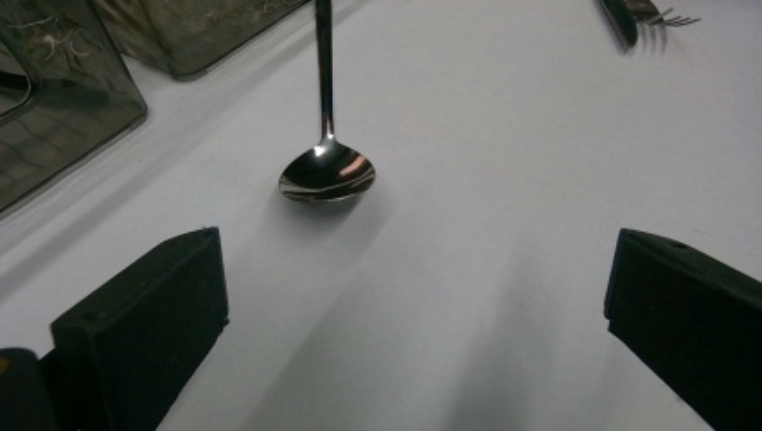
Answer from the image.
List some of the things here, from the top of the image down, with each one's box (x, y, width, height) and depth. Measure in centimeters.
1. silver metal spoon: [279, 0, 97, 203], 14.3 cm
2. clear plastic container: [0, 0, 147, 212], 14.7 cm
3. clear plastic container: [93, 0, 216, 81], 18.4 cm

